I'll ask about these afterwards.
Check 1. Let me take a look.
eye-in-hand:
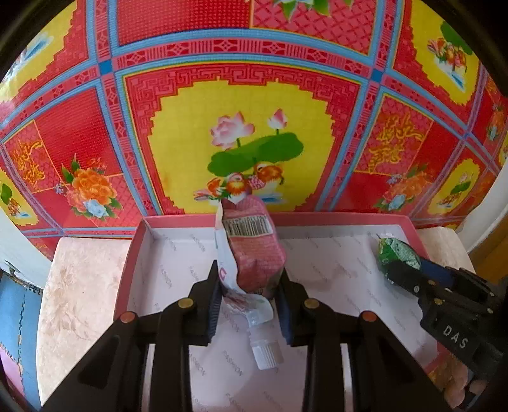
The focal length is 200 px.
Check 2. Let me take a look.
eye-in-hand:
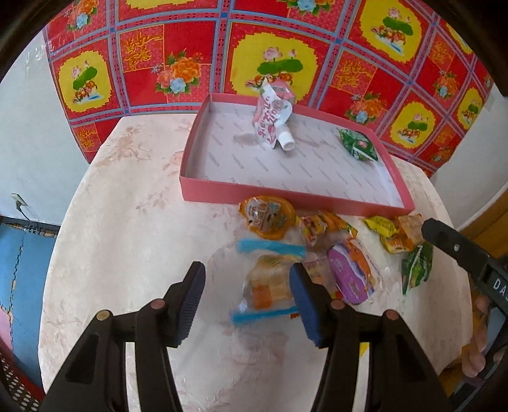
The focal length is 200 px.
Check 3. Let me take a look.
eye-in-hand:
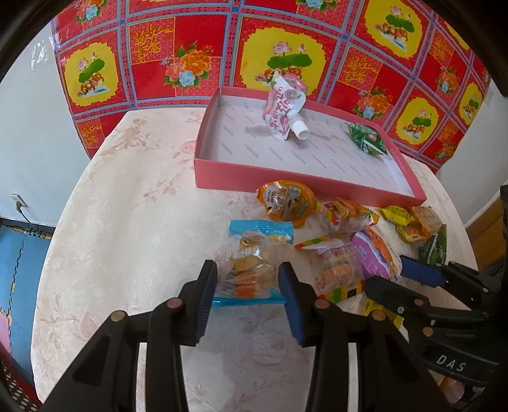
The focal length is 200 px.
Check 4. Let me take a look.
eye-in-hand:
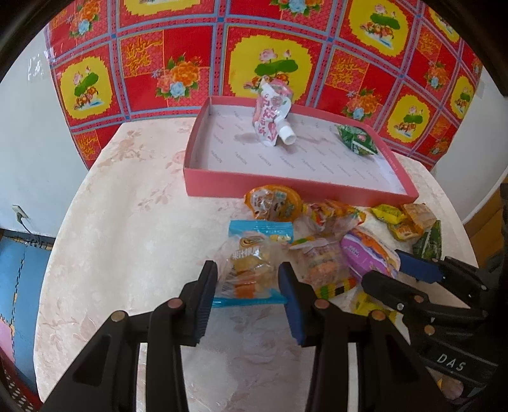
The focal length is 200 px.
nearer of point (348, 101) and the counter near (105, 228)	the counter near (105, 228)
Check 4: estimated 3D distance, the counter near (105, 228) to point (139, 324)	4.4in
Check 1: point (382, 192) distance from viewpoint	5.8in
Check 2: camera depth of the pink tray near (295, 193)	6.2in
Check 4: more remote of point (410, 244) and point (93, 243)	point (410, 244)
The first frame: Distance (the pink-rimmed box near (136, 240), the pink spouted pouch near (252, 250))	4.0in
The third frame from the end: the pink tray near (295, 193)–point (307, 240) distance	1.6in
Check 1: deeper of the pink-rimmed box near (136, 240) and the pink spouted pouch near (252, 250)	the pink-rimmed box
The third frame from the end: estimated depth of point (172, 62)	7.1in
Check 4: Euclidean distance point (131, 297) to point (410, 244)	11.2in
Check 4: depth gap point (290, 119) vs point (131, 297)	6.3in
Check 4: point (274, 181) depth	6.1in
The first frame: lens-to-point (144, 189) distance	5.0in
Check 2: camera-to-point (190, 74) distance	8.0in
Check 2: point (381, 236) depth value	7.2in
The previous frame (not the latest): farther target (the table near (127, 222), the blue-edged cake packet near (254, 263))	the table
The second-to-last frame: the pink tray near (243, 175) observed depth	5.9in
